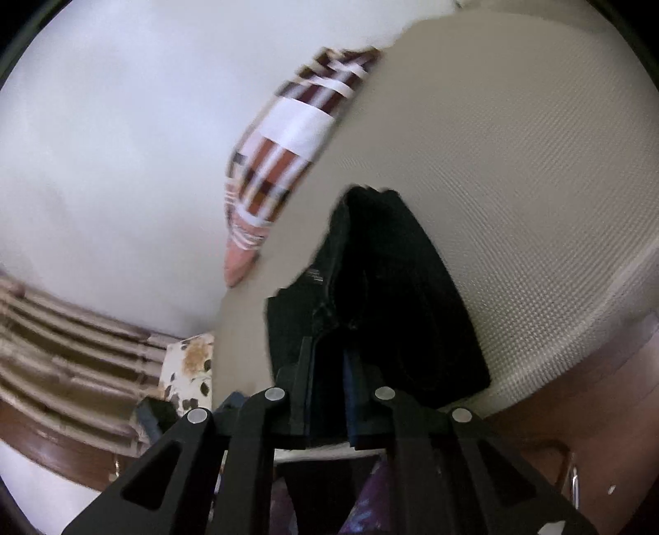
the spot at 147,120 depth value: 45.5 cm
the spot at 213,243 vs the spot at 163,427 depth delta: 62.3 cm
the spot at 482,245 depth value: 16.0 cm
point-to-point distance the spot at 421,140–the spot at 366,156: 10.3 cm
estimated depth of the spot at 421,140: 23.8 cm
depth of the spot at 366,156: 32.6 cm
line length the spot at 502,305 to the spot at 482,245: 4.8 cm
the spot at 502,305 camera distance: 13.7 cm
